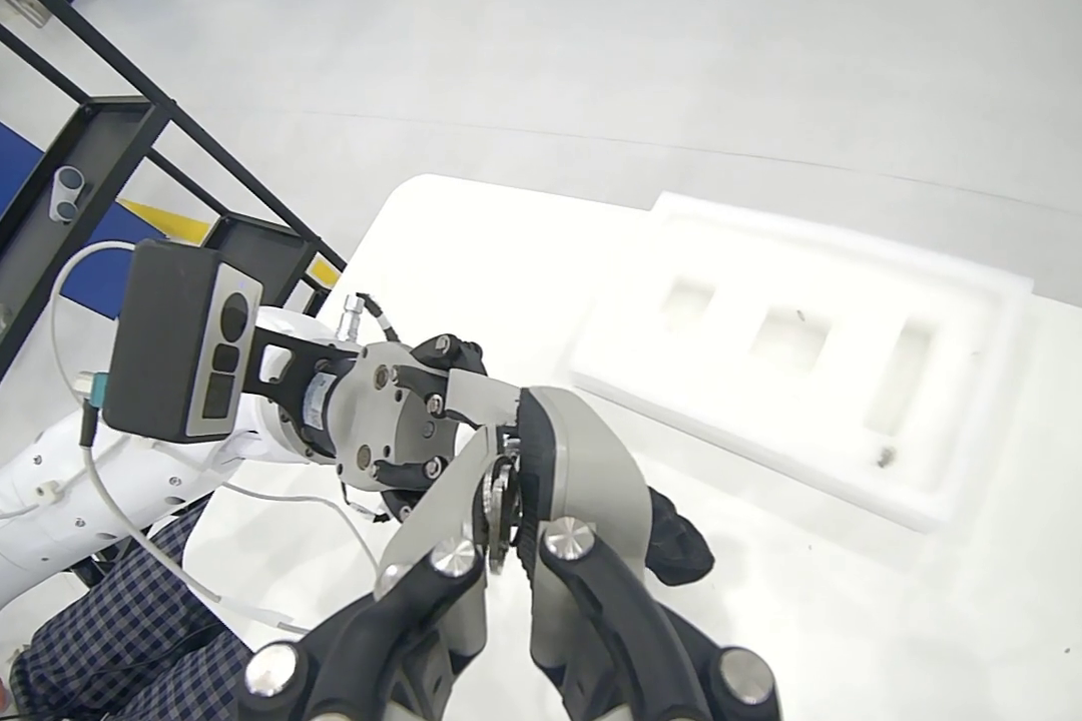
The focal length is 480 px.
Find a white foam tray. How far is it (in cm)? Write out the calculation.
Pixel: (621, 354)
Opposite edges: (619, 257), (986, 411)
Apparent size = √((986 - 619)² + (411 - 257)²) = 398 px
Actual size ≈ 33.2 cm
Distance from the camera = focal length · actual size / apparent size = 480 · 33.2 / 398 = 40.0 cm
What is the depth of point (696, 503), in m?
0.404
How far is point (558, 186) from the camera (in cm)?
135.8
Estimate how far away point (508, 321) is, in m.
0.521
